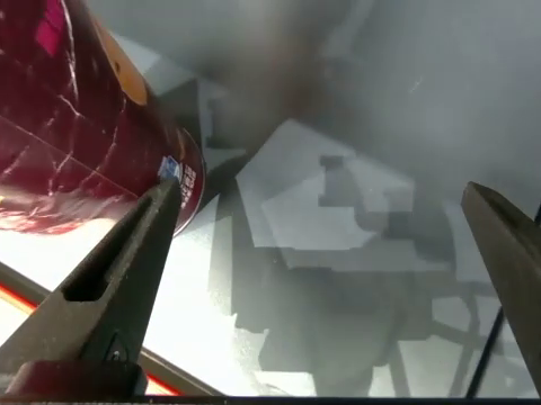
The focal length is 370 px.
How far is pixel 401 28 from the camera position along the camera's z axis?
0.208 meters

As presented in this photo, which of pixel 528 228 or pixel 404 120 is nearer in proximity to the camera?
pixel 528 228

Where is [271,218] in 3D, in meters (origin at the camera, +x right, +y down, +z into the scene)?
(0.001, 0.008, 0.185)

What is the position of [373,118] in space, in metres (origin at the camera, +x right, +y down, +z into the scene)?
(0.056, -0.045, 0.195)

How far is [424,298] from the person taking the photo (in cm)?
16.9

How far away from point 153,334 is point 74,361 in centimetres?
11.6

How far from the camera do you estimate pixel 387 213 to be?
18.1 cm

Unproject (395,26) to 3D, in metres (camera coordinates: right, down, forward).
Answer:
(0.073, -0.103, 0.209)

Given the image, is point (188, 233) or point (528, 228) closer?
point (528, 228)

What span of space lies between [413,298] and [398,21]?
157mm

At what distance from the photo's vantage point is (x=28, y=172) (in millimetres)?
90

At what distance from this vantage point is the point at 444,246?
17.5 cm

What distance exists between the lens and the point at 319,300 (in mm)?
173

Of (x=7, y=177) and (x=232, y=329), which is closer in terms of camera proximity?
(x=7, y=177)

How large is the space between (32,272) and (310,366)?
0.142m

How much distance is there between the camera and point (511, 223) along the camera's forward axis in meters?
0.097

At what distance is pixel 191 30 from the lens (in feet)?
0.722

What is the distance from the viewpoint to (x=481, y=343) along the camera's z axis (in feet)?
0.532

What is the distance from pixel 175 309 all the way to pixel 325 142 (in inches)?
4.39

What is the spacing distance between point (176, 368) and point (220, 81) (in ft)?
0.488

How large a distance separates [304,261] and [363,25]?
0.141 metres
